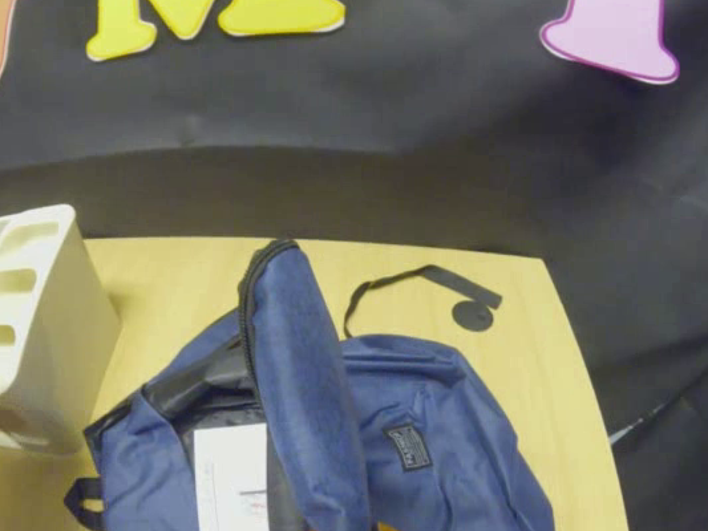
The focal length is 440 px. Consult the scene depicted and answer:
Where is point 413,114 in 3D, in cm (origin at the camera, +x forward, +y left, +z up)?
(51.2, -7.1, 21.5)

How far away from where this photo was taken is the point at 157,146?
22.16 inches

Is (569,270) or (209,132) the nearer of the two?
(209,132)

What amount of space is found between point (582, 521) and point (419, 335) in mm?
325

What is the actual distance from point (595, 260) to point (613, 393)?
1.124 feet

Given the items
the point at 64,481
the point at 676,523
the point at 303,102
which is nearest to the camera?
the point at 64,481

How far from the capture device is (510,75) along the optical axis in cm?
45.4

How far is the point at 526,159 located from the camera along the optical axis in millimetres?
543

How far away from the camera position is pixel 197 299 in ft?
1.923

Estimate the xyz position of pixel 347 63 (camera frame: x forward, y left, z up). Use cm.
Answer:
(47.6, 0.7, 28.0)

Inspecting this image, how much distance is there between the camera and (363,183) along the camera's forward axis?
23.59 inches

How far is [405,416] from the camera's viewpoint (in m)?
0.370

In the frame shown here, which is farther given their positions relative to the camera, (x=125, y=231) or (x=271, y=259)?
(x=125, y=231)

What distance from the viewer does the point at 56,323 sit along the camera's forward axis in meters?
0.376

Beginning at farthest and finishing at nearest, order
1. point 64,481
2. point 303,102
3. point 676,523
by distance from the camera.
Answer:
point 676,523 → point 303,102 → point 64,481

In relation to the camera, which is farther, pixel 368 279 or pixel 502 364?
pixel 368 279

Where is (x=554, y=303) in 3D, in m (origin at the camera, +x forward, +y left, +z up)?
(0.619, -0.304, -0.050)

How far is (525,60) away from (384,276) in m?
0.392

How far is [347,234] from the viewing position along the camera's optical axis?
2.242 feet

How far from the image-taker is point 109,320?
0.506m

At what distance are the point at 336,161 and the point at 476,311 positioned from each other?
0.296m

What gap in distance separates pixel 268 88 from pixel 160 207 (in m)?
0.283

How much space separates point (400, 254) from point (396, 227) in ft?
0.158
